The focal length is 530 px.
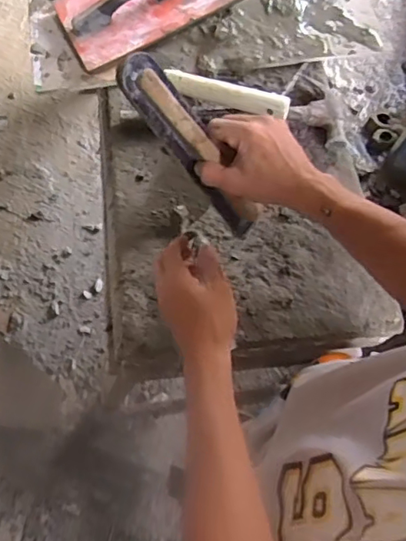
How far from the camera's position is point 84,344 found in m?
1.462

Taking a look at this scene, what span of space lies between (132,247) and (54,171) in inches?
41.47

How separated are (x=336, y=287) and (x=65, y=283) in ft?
3.290

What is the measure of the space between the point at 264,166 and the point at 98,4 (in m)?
0.453

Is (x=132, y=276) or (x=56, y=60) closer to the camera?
(x=132, y=276)

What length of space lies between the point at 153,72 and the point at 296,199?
0.172 meters

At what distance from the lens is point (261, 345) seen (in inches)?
26.90

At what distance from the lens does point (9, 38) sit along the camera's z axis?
5.965ft

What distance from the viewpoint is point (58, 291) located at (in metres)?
1.518

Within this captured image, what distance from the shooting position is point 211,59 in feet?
2.629

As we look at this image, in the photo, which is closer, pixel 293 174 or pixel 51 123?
pixel 293 174

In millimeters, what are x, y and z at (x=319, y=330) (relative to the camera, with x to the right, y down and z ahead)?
(139, 68, 687)

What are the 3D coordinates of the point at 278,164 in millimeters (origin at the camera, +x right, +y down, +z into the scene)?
(68, -98, 483)

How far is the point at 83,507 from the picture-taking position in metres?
1.369

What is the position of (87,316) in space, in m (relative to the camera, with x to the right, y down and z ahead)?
(-0.328, 0.125, 1.498)

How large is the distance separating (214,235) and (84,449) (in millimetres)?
878

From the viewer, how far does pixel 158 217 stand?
69.1 cm

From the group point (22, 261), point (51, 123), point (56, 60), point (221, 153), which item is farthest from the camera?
point (51, 123)

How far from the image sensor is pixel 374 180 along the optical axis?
169.3 cm

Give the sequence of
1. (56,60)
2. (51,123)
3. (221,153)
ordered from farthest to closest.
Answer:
(51,123)
(56,60)
(221,153)

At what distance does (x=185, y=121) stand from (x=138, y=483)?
113.5 cm

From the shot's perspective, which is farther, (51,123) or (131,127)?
(51,123)

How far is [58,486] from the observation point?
1.365 meters
